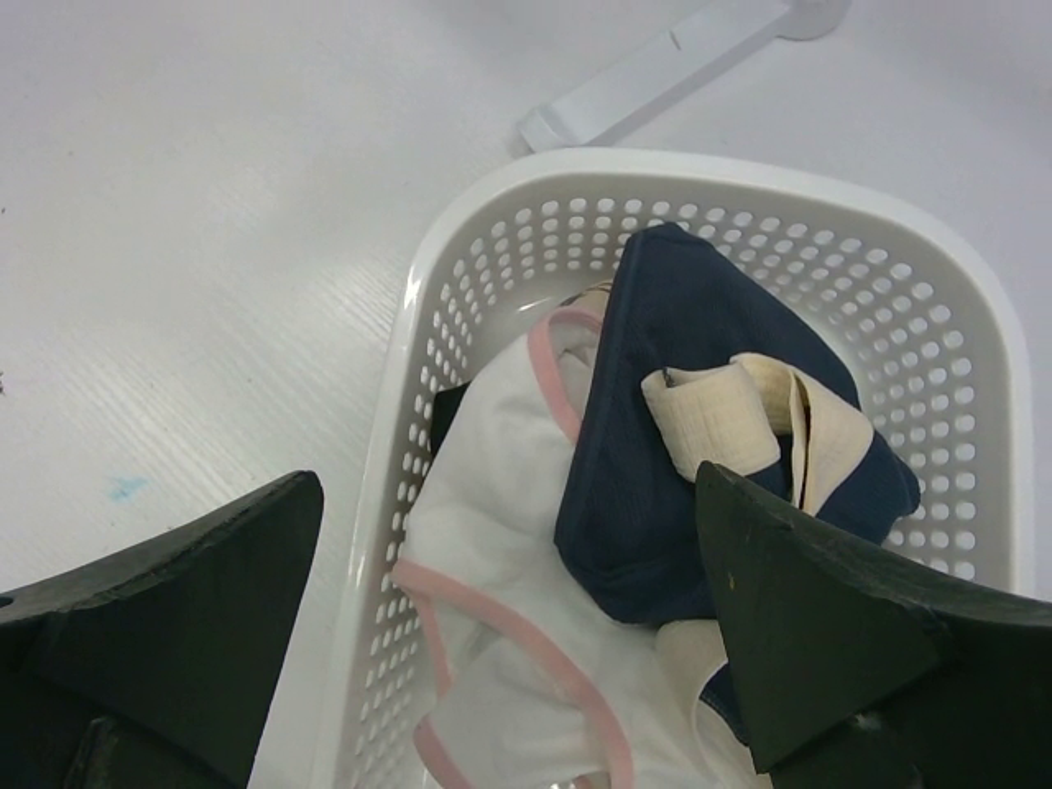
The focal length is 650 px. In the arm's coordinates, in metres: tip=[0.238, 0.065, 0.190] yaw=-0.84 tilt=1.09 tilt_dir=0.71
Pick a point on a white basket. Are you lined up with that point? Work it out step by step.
White basket: pixel (904, 299)
Spot straight below the gripper: (509, 502)
Gap right in the picture ≈ 0.170 m
Gap up in the picture ≈ 0.086 m
Picture right, in the arm's axes = (cos(yaw), sin(yaw)) = (cos(-0.84), sin(-0.84)) = (0.667, -0.745)
Picture up, in the arm's axes = (-sin(yaw), cos(yaw)) = (0.745, 0.667)
Move = gap right · picture right + gap up · picture up = 0.170 · (0.667, -0.745) + 0.086 · (0.745, 0.667) = (0.177, -0.069) m
Goal = tip + move = (0.238, 0.065) + (0.177, -0.069) = (0.415, -0.004) m
Distance to move = √(0.177² + (-0.069)²) = 0.190 m
Lined up (within 0.02 m)? 0.190 ≥ 0.02, so no
